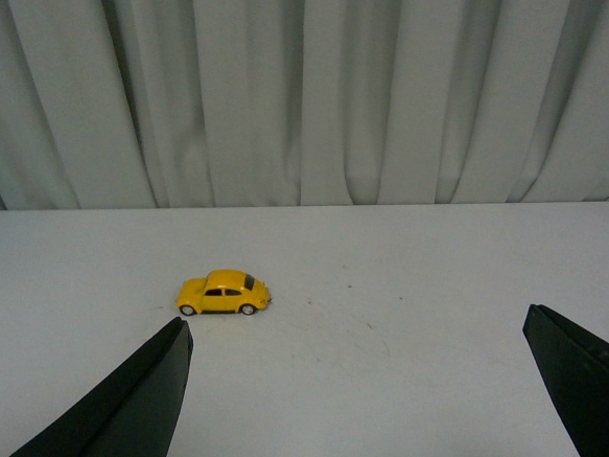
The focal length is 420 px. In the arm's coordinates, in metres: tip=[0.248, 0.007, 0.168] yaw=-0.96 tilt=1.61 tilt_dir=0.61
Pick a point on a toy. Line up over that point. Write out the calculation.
Toy: at (226, 290)
Going straight down, the gripper lands: below the image
Error right in the image ≈ -0.097 m
Error up in the image ≈ 0.279 m
Image right, in the arm's axes = (cos(yaw), sin(yaw)) = (cos(-0.96), sin(-0.96)) = (0.574, -0.819)
Image up, in the arm's axes = (-sin(yaw), cos(yaw)) = (0.819, 0.574)
Move = error right · image right + error up · image up = -0.097 · (0.574, -0.819) + 0.279 · (0.819, 0.574) = (0.173, 0.240) m
New position = tip + move = (0.248, 0.007) + (0.173, 0.240) = (0.421, 0.247) m
Length of the move = √(0.173² + 0.240²) = 0.296 m
Already lined up (within 0.02 m)? 0.296 ≥ 0.02, so no
